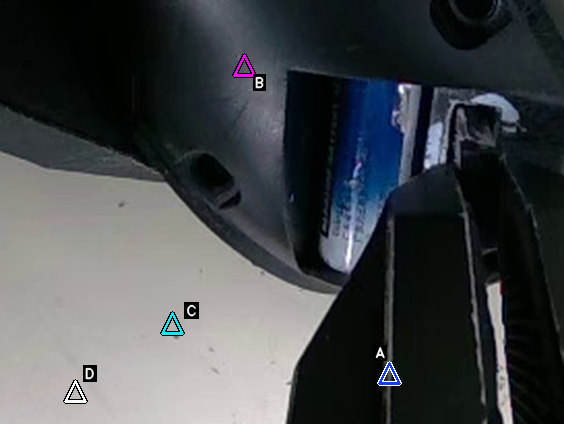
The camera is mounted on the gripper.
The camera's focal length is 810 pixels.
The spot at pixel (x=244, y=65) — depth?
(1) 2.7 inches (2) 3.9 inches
(2)

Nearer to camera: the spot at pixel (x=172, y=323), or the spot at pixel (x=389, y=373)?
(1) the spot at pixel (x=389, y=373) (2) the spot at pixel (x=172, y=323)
(1)

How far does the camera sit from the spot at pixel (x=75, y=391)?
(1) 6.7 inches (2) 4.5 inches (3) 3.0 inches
(1)

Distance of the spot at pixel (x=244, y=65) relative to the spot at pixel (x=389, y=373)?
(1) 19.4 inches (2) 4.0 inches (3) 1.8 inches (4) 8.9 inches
(3)

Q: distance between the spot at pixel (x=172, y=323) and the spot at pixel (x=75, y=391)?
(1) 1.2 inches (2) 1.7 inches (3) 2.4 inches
(1)

